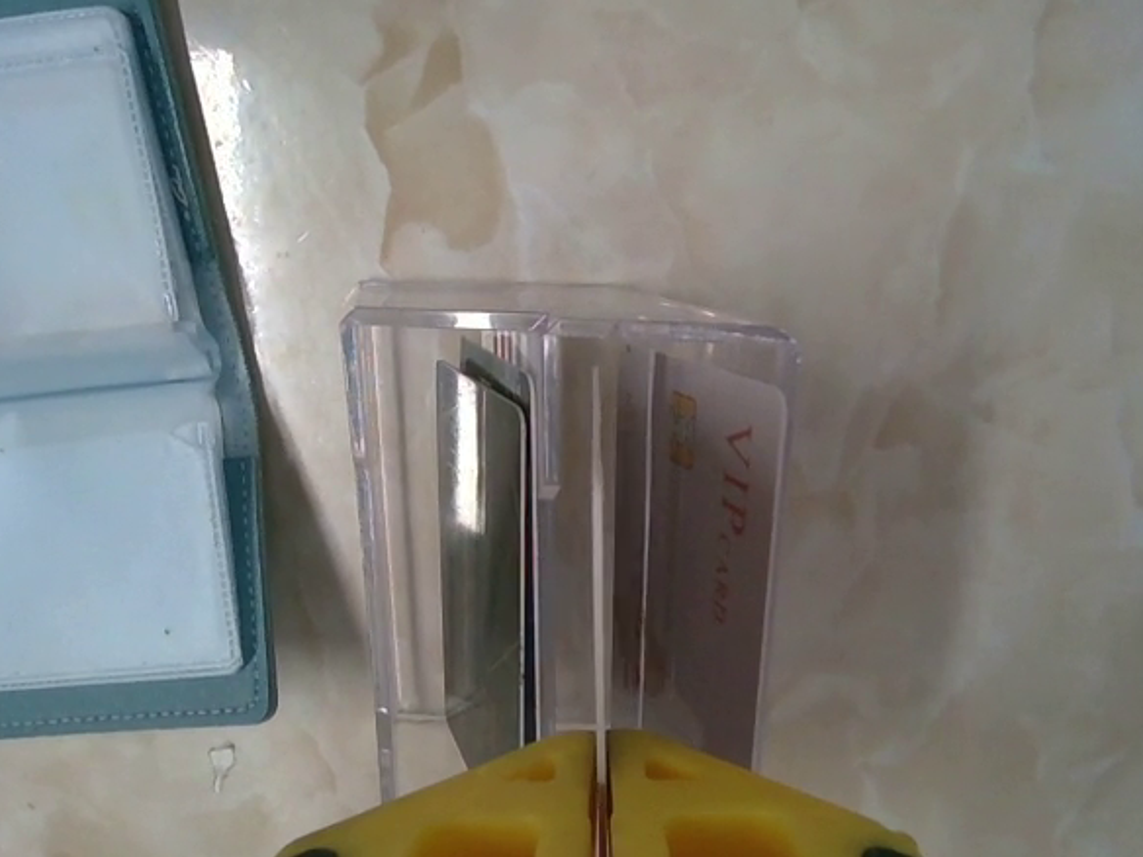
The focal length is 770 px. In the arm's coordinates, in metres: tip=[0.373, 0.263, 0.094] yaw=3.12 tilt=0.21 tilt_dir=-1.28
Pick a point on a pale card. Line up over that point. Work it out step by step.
Pale card: at (727, 550)
Going straight down, the gripper lands at: (624, 543)
Error right in the image ≈ 0.017 m
Error up in the image ≈ 0.020 m
Image right, in the arm's axes = (cos(yaw), sin(yaw)) = (cos(3.12), sin(3.12)) = (-1.000, 0.022)
Image up, in the arm's axes = (-sin(yaw), cos(yaw)) = (-0.022, -1.000)
Move = error right * image right + error up * image up = 0.017 * (-1.000, 0.022) + 0.020 * (-0.022, -1.000) = (-0.017, -0.020) m
New position = tip + move = (0.373, 0.263) + (-0.017, -0.020) = (0.356, 0.243) m
Distance to move = sqrt((-0.017)^2 + (-0.020)^2) = 0.026 m
Lined up already (within 0.02 m)? 0.026 >= 0.02, so no
